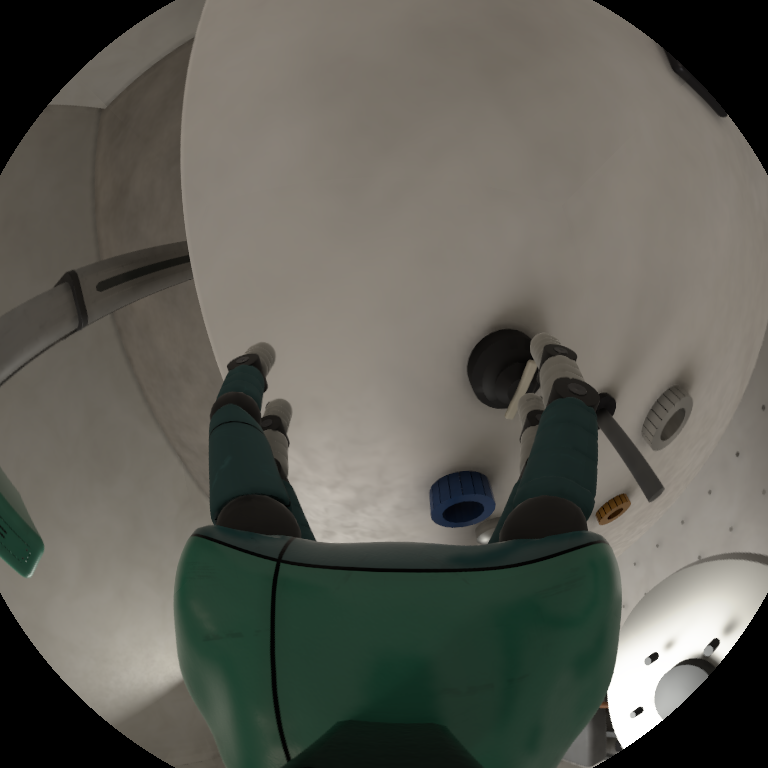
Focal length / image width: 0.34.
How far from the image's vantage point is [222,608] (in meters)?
0.02

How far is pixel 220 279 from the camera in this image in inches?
7.49

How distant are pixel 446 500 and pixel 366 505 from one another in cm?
12.5

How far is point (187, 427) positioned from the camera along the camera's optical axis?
142.3 centimetres

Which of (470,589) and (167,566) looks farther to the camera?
(167,566)

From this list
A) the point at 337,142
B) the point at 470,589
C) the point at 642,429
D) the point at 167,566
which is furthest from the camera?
the point at 167,566

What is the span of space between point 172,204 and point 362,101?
1.28m

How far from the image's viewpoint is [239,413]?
0.07 metres

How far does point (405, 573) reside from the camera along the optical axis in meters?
0.03

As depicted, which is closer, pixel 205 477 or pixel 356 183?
pixel 356 183

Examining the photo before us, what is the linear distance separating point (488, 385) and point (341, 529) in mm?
342

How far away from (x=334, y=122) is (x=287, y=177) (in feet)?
0.19

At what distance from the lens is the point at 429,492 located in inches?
12.35

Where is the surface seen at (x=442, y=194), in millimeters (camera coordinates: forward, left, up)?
(151, -42, 136)

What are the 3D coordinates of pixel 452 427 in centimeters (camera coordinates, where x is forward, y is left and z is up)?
(25.9, -6.9, -4.4)

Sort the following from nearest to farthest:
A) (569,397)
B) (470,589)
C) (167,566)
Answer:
(470,589)
(569,397)
(167,566)

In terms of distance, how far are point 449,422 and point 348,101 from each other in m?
0.30

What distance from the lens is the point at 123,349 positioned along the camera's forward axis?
1.12 meters

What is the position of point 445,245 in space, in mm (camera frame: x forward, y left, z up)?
(172, -45, 102)

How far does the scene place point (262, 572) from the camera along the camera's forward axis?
0.03 metres

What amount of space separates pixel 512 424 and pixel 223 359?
30.7 cm

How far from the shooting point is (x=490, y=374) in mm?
196

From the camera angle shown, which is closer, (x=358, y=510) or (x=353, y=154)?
(x=353, y=154)
